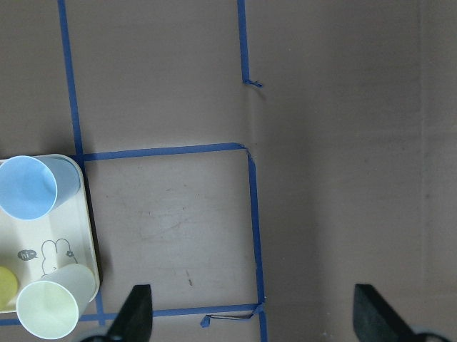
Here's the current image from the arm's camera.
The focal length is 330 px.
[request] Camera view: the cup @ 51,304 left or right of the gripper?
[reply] left
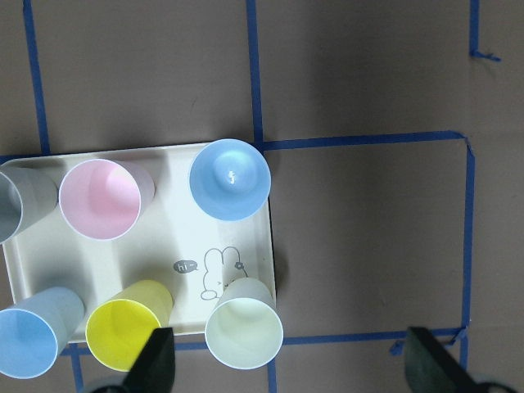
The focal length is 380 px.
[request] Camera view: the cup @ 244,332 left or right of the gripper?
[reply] left
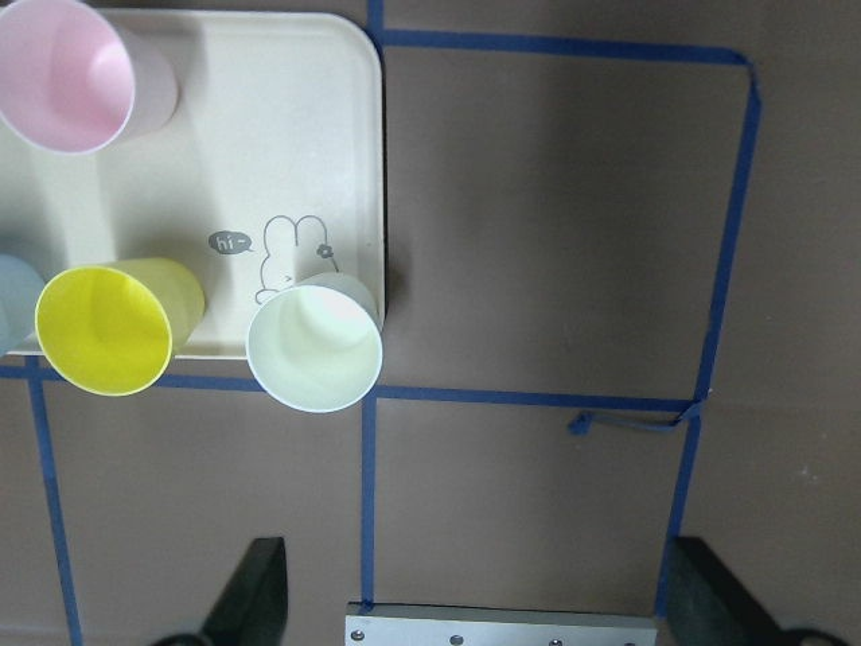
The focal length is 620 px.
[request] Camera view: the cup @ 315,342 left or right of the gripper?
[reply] left
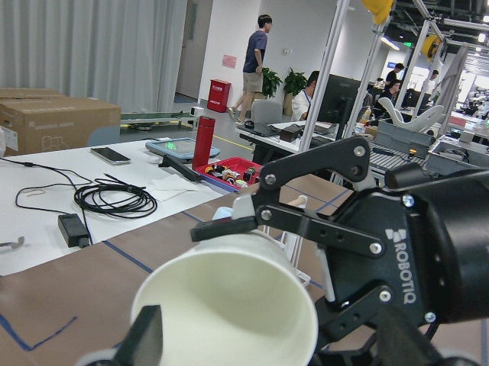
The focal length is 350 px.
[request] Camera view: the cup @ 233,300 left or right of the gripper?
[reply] left
